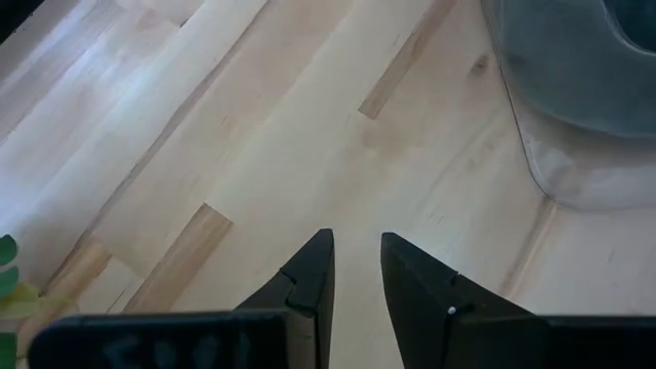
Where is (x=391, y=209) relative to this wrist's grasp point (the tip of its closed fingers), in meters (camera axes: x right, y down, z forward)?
(0.023, -0.007, 0.075)

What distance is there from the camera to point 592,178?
183 mm

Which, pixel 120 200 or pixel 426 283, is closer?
pixel 426 283

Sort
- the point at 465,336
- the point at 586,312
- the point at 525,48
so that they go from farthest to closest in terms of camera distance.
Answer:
the point at 525,48 → the point at 586,312 → the point at 465,336

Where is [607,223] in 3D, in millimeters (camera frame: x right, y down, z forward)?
(150, 20, 177)

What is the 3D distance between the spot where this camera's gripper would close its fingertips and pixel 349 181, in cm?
8.3

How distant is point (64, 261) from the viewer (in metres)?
0.186

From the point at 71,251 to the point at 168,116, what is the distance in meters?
0.095

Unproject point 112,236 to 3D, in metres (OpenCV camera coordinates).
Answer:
(-0.125, 0.028, 0.188)

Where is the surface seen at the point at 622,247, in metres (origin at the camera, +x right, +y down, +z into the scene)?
(0.155, 0.032, 0.174)

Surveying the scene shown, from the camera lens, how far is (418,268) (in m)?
0.078

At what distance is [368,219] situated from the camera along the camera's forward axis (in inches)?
7.24

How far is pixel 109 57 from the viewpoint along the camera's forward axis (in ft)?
0.704

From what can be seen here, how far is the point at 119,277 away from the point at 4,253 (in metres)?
0.055

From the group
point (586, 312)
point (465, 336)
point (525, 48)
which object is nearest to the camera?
point (465, 336)

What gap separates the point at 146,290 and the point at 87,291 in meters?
0.033

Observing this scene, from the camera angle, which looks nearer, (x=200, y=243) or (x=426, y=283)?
(x=426, y=283)

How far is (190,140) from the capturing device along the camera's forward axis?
0.199m

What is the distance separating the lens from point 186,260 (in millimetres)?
183

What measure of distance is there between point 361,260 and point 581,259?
117mm

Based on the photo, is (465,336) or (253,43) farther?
(253,43)

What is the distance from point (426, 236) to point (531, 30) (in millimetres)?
147

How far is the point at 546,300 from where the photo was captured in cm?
17.0

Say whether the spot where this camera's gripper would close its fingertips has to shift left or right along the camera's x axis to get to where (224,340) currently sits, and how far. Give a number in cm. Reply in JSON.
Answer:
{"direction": "left", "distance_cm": 2.1}

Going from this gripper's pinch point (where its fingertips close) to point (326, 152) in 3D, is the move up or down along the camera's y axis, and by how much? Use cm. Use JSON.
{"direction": "up", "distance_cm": 4.0}

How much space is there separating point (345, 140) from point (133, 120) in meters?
0.132

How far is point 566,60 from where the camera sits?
199mm
